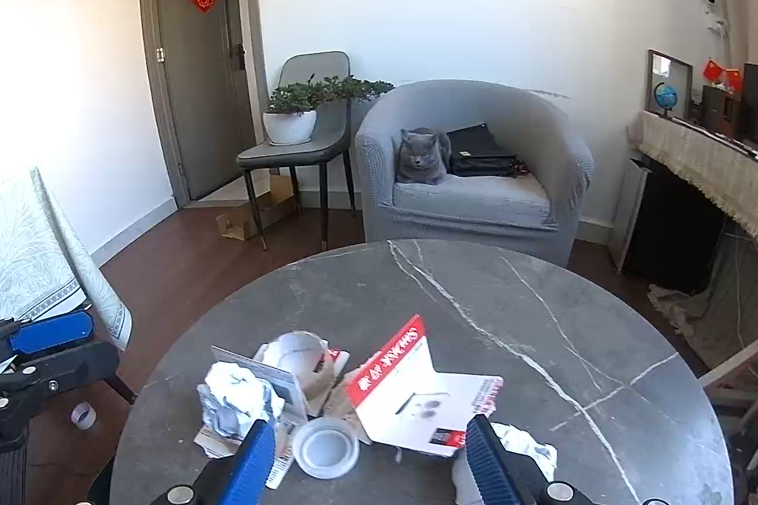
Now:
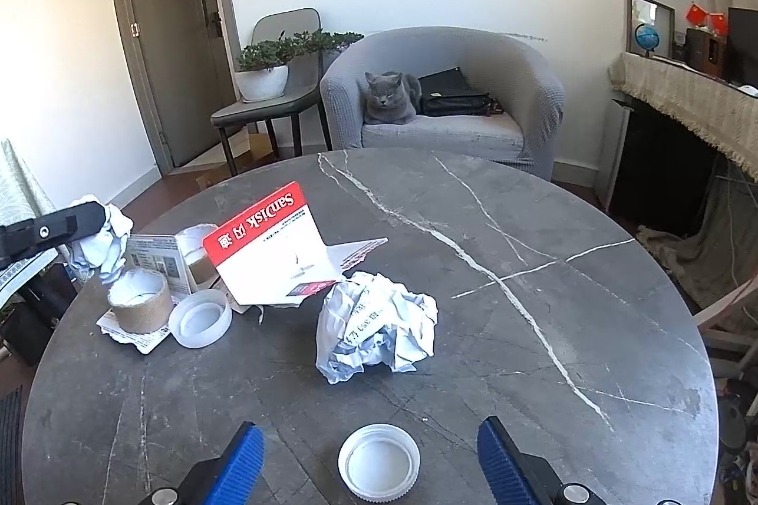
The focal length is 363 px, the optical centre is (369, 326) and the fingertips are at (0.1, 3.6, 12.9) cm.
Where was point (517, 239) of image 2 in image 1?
[592, 364]
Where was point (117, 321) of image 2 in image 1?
[221, 441]
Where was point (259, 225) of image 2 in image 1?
[391, 364]
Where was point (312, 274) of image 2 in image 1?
[444, 416]
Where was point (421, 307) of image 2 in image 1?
[547, 457]
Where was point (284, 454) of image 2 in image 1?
out of view
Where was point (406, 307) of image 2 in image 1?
[538, 460]
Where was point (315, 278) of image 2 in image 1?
[453, 424]
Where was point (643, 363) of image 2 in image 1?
[685, 475]
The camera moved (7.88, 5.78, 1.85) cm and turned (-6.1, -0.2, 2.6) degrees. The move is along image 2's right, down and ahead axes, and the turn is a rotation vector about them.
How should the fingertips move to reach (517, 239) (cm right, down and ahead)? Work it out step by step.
Match in image 1: (592, 364)
Lens distortion: too large to triangulate
Depth by eye ≈ 23.9 cm
Right of the camera ≈ 10.6 cm
Down from the camera ≈ -6.2 cm
From the fingertips = (right, down, depth) − fingertips = (10.6, -6.2, 23.9) − (0.1, 3.6, 12.9) = (10.5, -9.8, 11.0) cm
Between the fingers? no
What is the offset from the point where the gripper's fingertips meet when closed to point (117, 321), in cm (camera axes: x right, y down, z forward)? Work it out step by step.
Match in image 1: (221, 441)
Lens distortion: too large to triangulate
Depth by eye ≈ 20.9 cm
Right of the camera ≈ -17.7 cm
Down from the camera ≈ -0.4 cm
From the fingertips = (right, down, depth) − fingertips = (-17.7, -0.4, 20.9) − (0.1, 3.6, 12.9) = (-17.8, -4.0, 8.0) cm
Between the fingers? no
